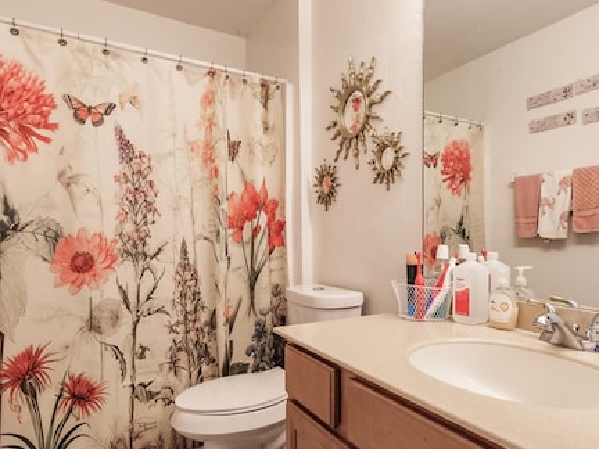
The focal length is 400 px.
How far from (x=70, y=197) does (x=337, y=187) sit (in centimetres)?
107

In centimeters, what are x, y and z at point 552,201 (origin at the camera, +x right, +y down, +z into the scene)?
(65, -6, 96)

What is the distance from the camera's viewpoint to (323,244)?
74.2 inches

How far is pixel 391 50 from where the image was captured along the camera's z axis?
4.83 feet

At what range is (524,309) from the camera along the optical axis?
3.28 ft

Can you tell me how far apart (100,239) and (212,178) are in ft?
1.71

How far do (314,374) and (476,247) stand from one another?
2.07 ft

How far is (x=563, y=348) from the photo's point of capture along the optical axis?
819 millimetres

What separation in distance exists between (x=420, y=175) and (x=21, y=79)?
4.98 ft

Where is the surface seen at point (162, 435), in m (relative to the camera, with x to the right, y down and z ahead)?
(-0.60, 0.95, 1.79)

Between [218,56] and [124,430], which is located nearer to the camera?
[124,430]

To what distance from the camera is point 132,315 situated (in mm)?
1748

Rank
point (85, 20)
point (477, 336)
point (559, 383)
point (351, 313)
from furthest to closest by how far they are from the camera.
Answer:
point (85, 20), point (351, 313), point (477, 336), point (559, 383)

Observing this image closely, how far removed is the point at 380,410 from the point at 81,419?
1.47 metres

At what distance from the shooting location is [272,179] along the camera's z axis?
199 centimetres

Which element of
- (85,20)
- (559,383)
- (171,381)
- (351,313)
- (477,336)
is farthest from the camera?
(85,20)

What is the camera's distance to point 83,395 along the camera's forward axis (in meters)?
1.68

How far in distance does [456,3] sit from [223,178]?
1137mm

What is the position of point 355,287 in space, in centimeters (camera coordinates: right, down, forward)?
(24, 27, 163)

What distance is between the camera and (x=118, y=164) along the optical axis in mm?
1759

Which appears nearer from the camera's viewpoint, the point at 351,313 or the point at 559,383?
the point at 559,383

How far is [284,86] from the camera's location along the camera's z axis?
2.03 m

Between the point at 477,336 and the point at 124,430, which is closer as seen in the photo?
the point at 477,336
